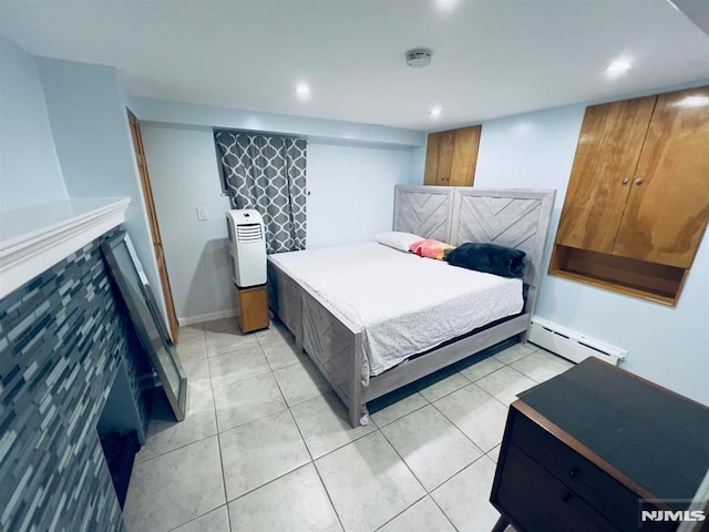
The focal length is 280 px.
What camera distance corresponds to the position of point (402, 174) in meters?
4.04

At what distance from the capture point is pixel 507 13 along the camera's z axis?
3.63 ft

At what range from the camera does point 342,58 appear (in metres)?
1.52

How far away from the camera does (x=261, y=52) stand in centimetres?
148

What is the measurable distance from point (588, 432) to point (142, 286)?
2.50m

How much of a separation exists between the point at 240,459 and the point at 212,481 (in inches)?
6.4

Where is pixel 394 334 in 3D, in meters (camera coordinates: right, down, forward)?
(0.26, 0.43, 1.77)

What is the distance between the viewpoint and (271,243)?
319 centimetres

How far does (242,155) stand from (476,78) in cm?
220

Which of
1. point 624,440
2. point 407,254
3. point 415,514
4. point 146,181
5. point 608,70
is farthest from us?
point 407,254

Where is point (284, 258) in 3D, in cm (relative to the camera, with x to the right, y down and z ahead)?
(-75, -8, 294)

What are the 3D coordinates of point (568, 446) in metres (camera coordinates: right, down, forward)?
(0.66, 0.55, 0.85)

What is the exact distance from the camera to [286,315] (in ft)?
9.16

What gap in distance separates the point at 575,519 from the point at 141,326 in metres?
2.18

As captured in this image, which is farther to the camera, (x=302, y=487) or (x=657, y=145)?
(x=657, y=145)

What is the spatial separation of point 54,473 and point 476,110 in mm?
3358

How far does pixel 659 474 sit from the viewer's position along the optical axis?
2.49 ft

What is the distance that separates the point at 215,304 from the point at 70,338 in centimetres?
216

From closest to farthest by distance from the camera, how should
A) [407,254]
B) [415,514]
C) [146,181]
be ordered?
[415,514] → [146,181] → [407,254]

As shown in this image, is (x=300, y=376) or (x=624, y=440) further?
(x=300, y=376)

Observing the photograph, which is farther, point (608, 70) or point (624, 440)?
point (608, 70)

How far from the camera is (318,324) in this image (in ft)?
6.88

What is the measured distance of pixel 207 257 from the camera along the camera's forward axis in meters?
2.99
